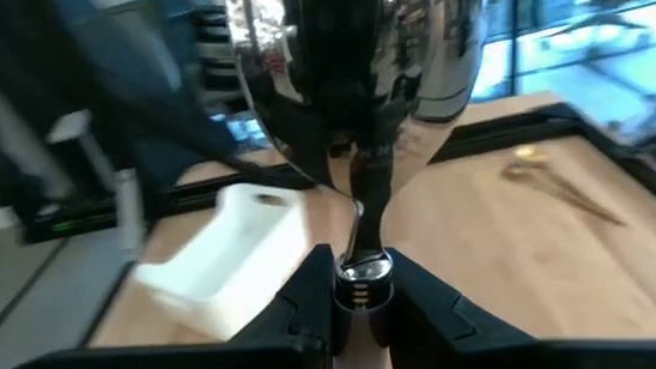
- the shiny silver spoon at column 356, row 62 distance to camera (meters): 0.073
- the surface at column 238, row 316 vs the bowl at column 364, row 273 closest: bowl at column 364, row 273
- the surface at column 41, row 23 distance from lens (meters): 0.519
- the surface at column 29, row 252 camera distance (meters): 2.347
